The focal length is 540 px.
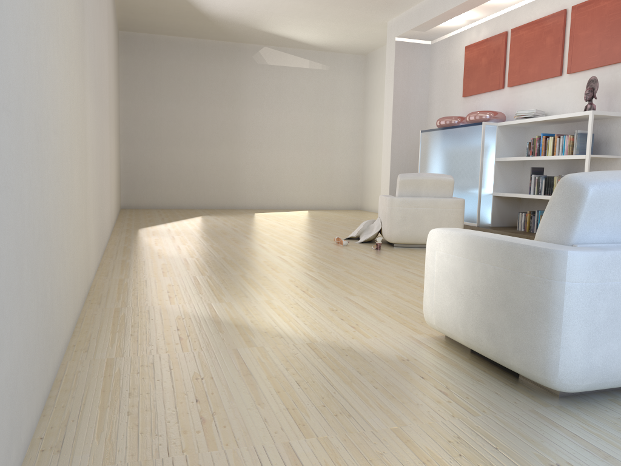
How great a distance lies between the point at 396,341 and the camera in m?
2.65

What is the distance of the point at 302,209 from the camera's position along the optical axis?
12.4 meters

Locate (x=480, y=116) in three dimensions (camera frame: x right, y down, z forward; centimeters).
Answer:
(234, -160, 740)

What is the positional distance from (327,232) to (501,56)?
3567mm

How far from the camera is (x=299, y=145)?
12222mm

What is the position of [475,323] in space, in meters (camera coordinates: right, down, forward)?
(0.70, 0.38, 2.29)

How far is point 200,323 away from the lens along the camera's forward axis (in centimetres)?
287

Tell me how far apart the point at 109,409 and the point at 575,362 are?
5.31 feet

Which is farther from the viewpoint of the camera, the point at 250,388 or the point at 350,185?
the point at 350,185

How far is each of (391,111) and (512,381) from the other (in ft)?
26.1

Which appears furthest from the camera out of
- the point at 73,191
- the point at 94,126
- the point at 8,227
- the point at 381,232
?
the point at 381,232

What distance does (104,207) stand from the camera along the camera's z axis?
540cm

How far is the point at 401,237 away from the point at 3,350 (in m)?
5.14

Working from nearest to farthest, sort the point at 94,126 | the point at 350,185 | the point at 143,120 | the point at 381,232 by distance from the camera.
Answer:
1. the point at 94,126
2. the point at 381,232
3. the point at 143,120
4. the point at 350,185

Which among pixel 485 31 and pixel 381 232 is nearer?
pixel 381 232

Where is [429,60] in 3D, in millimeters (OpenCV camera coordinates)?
(2131, -3102, 9668)

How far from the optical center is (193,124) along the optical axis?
11451 millimetres

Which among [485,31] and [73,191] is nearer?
[73,191]

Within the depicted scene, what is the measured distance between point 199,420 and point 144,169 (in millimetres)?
10183

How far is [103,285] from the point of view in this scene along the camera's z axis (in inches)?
148

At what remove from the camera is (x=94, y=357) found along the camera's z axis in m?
2.31

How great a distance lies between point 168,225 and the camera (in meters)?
8.02

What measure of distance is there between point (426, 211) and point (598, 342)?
421cm
